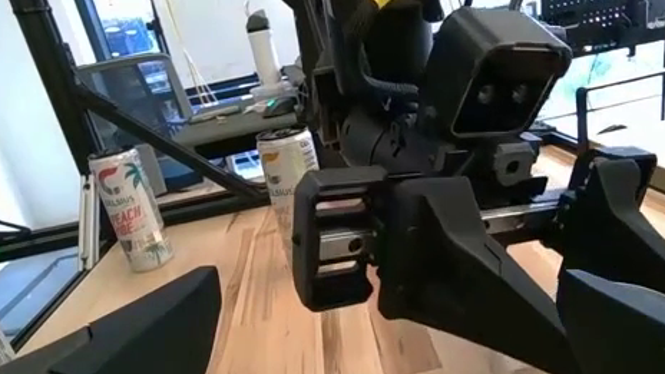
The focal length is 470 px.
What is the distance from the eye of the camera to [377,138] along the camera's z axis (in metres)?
0.254

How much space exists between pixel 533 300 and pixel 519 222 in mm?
78

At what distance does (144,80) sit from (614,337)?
253.7 cm

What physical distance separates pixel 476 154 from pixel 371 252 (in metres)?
0.066

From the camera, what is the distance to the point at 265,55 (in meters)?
1.646

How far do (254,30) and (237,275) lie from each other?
1.235m

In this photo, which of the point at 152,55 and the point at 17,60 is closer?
the point at 152,55

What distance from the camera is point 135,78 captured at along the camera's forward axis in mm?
2327

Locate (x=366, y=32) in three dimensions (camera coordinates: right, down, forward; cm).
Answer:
(1.7, -7.8, 23.7)

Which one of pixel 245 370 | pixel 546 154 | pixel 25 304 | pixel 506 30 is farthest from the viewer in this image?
pixel 546 154

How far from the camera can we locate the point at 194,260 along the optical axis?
24.45 inches

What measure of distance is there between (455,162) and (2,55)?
3649 mm

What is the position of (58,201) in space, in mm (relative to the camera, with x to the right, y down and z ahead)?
(-1923, 105, 3349)

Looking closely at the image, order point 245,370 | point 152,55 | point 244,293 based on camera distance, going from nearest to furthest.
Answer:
1. point 245,370
2. point 244,293
3. point 152,55

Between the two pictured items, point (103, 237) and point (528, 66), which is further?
point (103, 237)

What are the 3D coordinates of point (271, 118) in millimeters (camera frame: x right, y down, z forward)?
(-153, -174, 1203)

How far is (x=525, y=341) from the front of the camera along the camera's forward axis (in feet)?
0.458

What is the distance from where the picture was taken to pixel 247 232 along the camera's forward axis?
673 mm

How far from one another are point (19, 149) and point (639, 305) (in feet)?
12.545

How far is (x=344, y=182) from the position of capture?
0.537 feet

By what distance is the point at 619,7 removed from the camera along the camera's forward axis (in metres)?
2.246

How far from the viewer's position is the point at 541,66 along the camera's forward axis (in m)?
0.194

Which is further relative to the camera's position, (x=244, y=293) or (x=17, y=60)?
(x=17, y=60)
